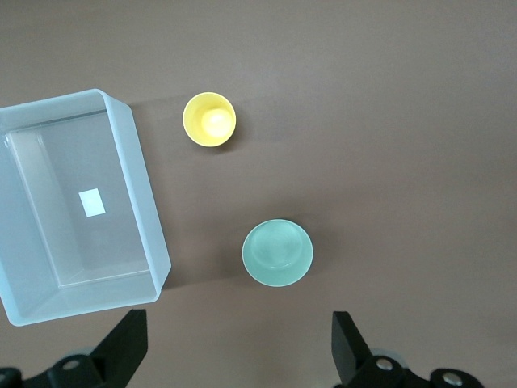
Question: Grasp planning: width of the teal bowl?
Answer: Roughly 0.119 m.

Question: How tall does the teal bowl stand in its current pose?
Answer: It stands 0.031 m high.

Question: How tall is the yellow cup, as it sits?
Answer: I'd say 0.050 m.

